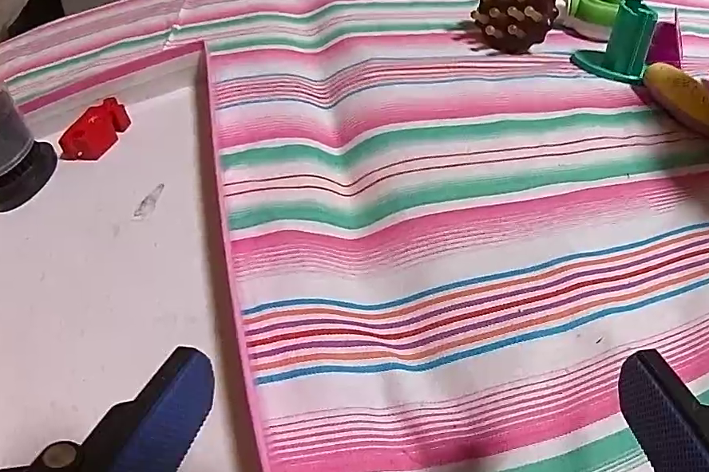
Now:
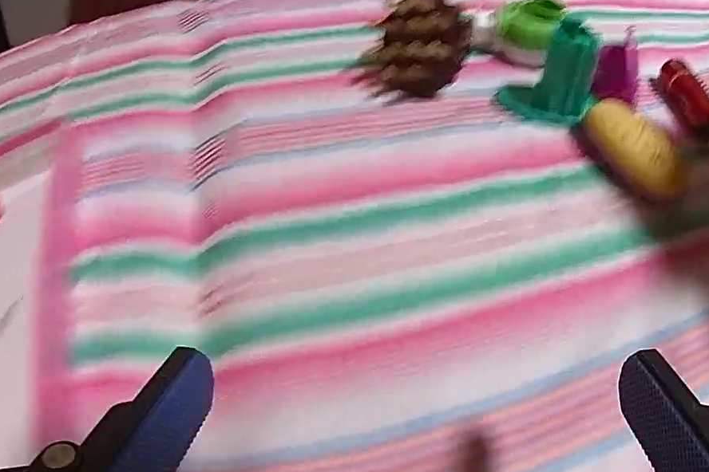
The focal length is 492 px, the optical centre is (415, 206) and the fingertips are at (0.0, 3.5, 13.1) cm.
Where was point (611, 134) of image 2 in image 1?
[668, 85]
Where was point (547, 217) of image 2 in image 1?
[624, 137]
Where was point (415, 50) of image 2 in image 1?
[512, 13]
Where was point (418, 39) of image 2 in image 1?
[514, 5]
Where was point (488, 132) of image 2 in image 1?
[571, 80]
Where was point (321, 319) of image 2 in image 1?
[462, 193]
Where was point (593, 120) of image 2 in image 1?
[652, 77]
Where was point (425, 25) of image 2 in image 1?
out of view
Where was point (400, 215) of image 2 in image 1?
[513, 129]
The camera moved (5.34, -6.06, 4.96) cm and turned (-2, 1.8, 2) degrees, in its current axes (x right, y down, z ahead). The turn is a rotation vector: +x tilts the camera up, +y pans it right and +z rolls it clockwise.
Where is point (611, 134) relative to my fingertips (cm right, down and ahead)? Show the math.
Same point in image 1: (668, 85)
Lens distortion: too large to triangulate
Estimated depth ≈ 24.9 cm
Right of the camera ≈ 10.6 cm
Down from the camera ≈ -4.0 cm
Offset = (right, down, depth) - fingertips = (10.6, -4.0, 24.9) - (0.0, 3.5, 13.1) = (10.6, -7.5, 11.8) cm
Between the fingers? no
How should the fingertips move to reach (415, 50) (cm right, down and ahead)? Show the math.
Same point in image 1: (512, 13)
Lens distortion: too large to triangulate
Estimated depth ≈ 26.8 cm
Right of the camera ≈ 0.0 cm
Down from the camera ≈ -8.9 cm
Offset = (right, down, depth) - fingertips = (0.0, -8.9, 26.8) - (0.0, 3.5, 13.1) = (0.0, -12.4, 13.7) cm
Between the fingers? no
